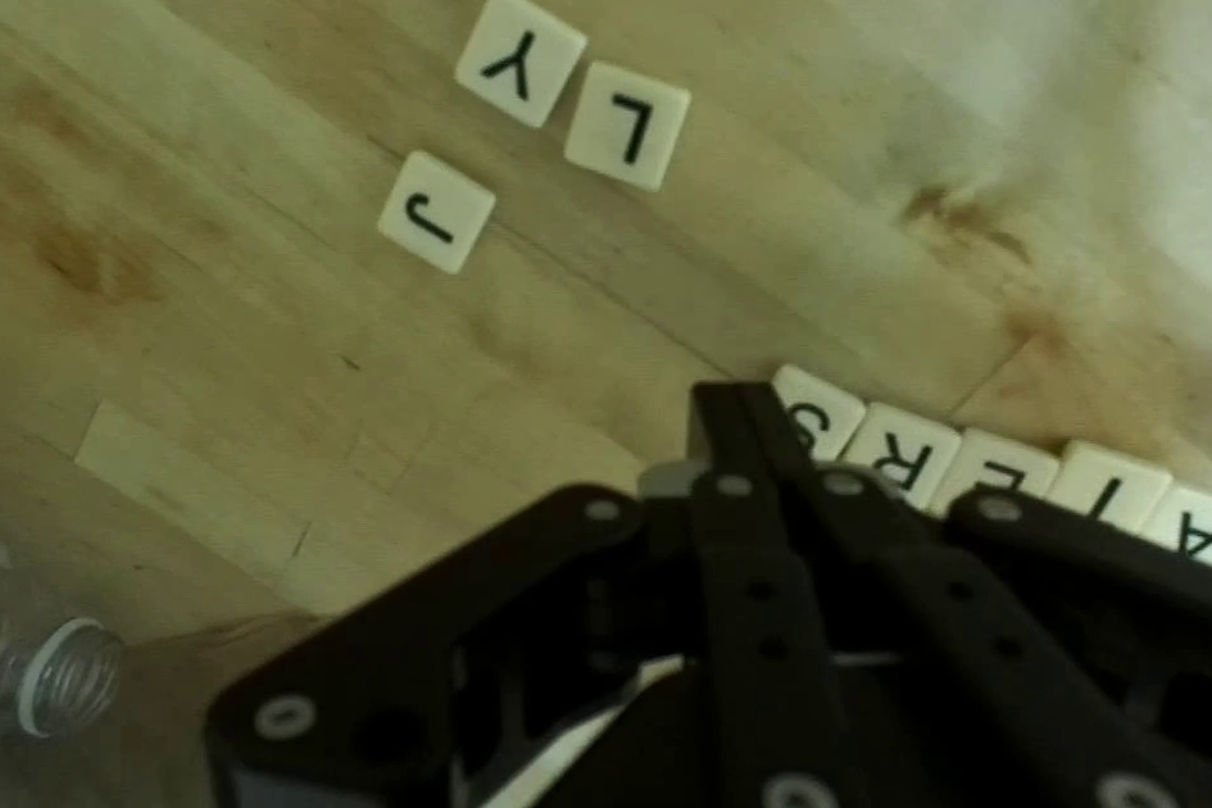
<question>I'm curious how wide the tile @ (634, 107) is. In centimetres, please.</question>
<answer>1.9 centimetres.</answer>
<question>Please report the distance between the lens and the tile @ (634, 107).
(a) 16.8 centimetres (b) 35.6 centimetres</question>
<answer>(a) 16.8 centimetres</answer>
